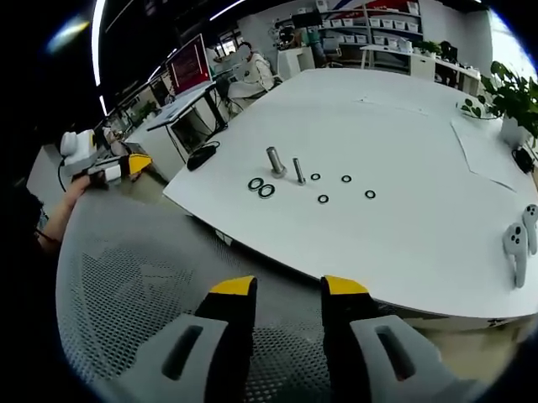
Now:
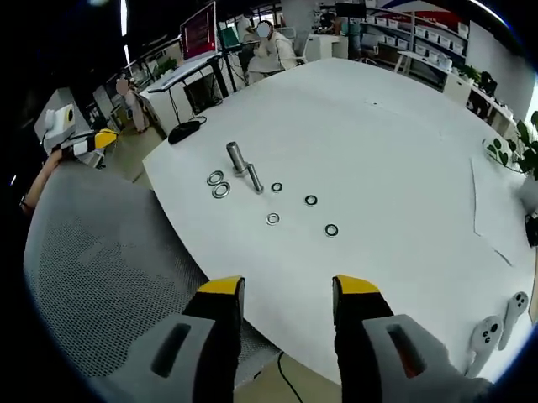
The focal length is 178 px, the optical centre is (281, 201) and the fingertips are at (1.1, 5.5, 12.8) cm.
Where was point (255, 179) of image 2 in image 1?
[299, 172]
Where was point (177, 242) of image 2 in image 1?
[230, 249]
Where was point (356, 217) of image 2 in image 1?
[383, 182]
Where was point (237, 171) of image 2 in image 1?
[276, 173]
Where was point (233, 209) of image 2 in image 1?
[283, 202]
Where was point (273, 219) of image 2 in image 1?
[323, 199]
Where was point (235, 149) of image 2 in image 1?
[274, 153]
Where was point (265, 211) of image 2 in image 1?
[314, 196]
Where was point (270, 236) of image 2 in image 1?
[325, 212]
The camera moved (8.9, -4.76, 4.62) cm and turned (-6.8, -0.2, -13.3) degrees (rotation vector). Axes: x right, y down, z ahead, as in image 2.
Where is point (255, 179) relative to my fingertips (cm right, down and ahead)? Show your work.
Same point in image 1: (299, 172)
Lens distortion: small
With the camera's turn undone = (299, 172) rotated by (6.8, 0.2, 13.3) degrees = (309, 155)
Shift in x = 309 - 255 = 54 px
Pixels from centre = 309 - 281 = 28 px
Depth = (focal length * move right - pixels from centre * move ahead) / shift = (178 * 8.9 - 28 * 4.62) / 54 = (1584.2 - 129.36) / 54 = 1454.84 / 54 = 26.9 cm
Right of the camera = (x - centre x) * depth / focal length = (255 - 281) * 26.9 / 178 = -3.9 cm
Down from the camera = (y - centre y) * depth / focal length = (179 - 201) * 26.9 / 178 = -3.3 cm
From the fingertips = (right, down, depth) - fingertips = (-3.9, -3.3, 26.9) - (1.1, 5.5, 12.8) = (-5.0, -8.8, 14.1) cm
Is that point where the fingertips would close? no
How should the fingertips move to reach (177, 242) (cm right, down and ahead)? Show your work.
Same point in image 1: (230, 249)
Lens distortion: too large to triangulate
Depth by eye: about 28.9 cm
Right of the camera: about -19.5 cm
Down from the camera: about 7.8 cm
From the fingertips = (right, down, depth) - fingertips = (-19.5, 7.8, 28.9) - (1.1, 5.5, 12.8) = (-20.6, 2.3, 16.1) cm
Is that point where the fingertips would close? no
